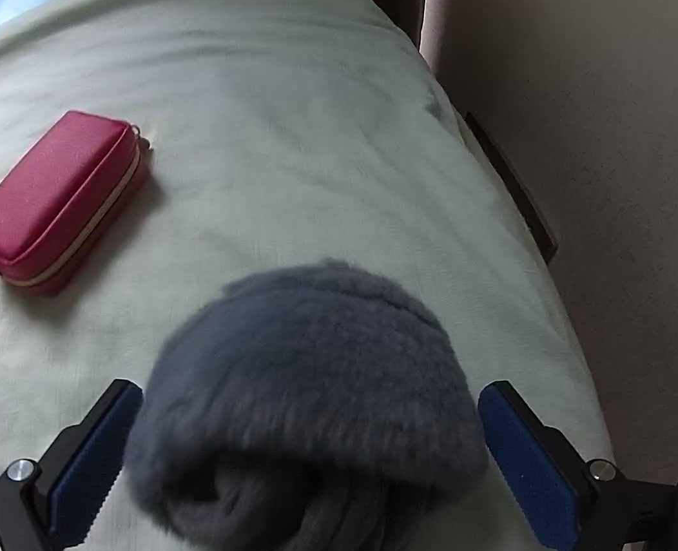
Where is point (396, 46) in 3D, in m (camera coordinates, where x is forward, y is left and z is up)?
(0.262, -0.046, 0.172)

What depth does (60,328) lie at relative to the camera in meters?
0.148

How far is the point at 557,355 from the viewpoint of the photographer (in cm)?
13.6

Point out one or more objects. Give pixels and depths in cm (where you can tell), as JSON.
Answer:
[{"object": "beige wall", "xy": [629, 58]}, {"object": "grey fuzzy rolled sock", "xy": [307, 432], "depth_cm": 6.4}]

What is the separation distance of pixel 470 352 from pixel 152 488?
0.372 ft

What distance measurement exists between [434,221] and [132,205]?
0.491 ft

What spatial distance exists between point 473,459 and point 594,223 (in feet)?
1.047

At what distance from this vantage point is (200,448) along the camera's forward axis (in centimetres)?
6.3

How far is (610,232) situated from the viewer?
0.289 m

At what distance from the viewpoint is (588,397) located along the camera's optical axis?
0.127m

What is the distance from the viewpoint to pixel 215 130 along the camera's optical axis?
0.213 m

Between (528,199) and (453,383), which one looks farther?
(528,199)

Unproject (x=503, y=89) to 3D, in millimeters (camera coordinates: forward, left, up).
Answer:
(409, -200, 220)

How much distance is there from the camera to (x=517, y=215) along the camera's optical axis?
6.87 inches

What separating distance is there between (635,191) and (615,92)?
83 mm

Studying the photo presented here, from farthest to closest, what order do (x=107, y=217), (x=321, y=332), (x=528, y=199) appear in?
1. (x=528, y=199)
2. (x=107, y=217)
3. (x=321, y=332)

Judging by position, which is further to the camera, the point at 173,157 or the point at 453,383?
the point at 173,157

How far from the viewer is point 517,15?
13.05 inches
